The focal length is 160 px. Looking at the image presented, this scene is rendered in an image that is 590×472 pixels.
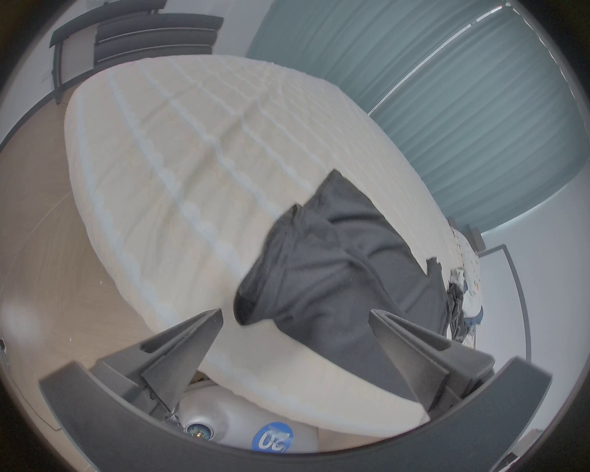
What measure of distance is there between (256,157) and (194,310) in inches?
8.03

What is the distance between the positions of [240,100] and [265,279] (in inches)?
13.36

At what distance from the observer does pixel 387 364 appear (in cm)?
17.9

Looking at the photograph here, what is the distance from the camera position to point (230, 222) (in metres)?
0.158

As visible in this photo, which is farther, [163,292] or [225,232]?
[225,232]

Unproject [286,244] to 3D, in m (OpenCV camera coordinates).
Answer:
(-0.008, 0.008, 0.169)

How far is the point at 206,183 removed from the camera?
15.8 centimetres

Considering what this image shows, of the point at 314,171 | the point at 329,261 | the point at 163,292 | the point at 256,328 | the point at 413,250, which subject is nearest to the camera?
the point at 163,292

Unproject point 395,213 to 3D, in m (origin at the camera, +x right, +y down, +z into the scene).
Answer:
(0.270, -0.062, 0.383)

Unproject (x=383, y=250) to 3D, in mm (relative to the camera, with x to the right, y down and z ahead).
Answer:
(160, 26, 265)

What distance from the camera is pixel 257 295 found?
139mm

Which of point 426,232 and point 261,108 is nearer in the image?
point 261,108

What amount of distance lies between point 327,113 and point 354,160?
228 mm

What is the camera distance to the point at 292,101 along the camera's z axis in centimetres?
35.6

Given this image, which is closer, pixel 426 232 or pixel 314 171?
pixel 314 171

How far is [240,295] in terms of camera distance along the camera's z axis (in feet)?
0.438

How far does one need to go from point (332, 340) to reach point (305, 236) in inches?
4.76

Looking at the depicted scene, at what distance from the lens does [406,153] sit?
1.199m

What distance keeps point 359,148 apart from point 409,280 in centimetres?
40.2

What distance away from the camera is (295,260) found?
0.543 ft

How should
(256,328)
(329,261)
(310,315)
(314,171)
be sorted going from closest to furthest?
(256,328) → (310,315) → (329,261) → (314,171)

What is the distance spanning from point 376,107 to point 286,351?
1.762 m

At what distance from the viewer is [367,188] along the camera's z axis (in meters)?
0.350
